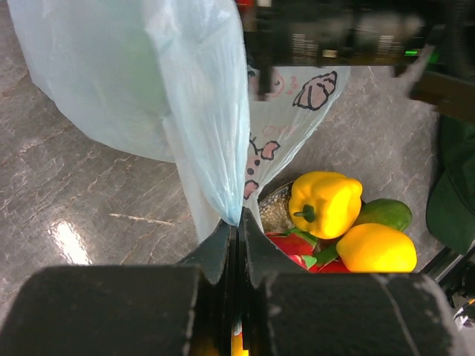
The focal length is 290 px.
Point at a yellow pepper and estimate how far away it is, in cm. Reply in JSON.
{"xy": [325, 199], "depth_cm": 31.5}
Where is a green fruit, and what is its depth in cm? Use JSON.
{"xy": [391, 213], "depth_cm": 37.7}
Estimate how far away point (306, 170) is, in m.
0.401
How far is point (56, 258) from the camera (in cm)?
27.6
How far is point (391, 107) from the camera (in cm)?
47.3
